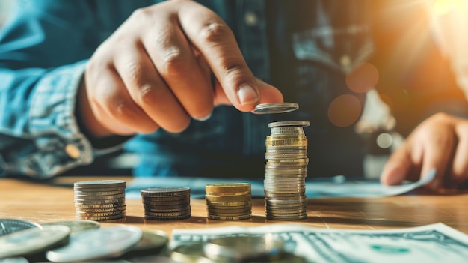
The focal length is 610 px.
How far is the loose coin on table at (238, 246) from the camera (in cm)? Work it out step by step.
Opposite edges: (202, 250), (284, 246)
Real size ≈ 2.9 cm
Size in pixels = √((284 - 202)² + (250 - 246)²) = 82 px
Distance = focal length · real size / size in pixels = 610 · 2.9 / 82 = 21.6 cm
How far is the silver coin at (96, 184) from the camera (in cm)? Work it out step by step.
Opposite edges: (73, 184), (125, 183)
Real size ≈ 2.6 cm
Size in pixels = √((125 - 73)² + (184 - 183)²) = 52 px
Distance = focal length · real size / size in pixels = 610 · 2.6 / 52 = 30.5 cm
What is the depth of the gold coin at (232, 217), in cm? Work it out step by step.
Opposite edges: (207, 217), (251, 217)
Real size ≈ 2.1 cm
Size in pixels = 251 - 207 = 44 px
Distance = focal length · real size / size in pixels = 610 · 2.1 / 44 = 29.1 cm
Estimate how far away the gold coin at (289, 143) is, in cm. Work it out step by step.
Opposite edges: (265, 142), (307, 142)
Real size ≈ 2.0 cm
Size in pixels = 307 - 265 = 42 px
Distance = focal length · real size / size in pixels = 610 · 2.0 / 42 = 29.0 cm
